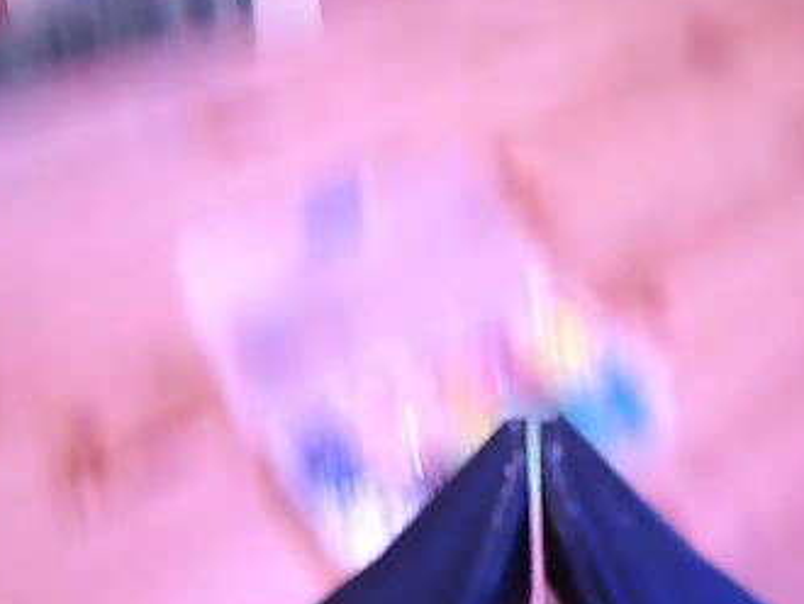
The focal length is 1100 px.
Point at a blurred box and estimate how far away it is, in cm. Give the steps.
Pixel: (410, 349)
Edges: (231, 409), (569, 282)
Span in pixels = √((569 - 231)² + (409 - 282)²) = 361 px
Real span ≈ 14.4 cm
Depth = focal length · real span / span in pixels = 1100 · 14.4 / 361 = 43.9 cm
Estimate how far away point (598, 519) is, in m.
0.10
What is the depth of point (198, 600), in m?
0.32
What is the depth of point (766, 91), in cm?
59.2
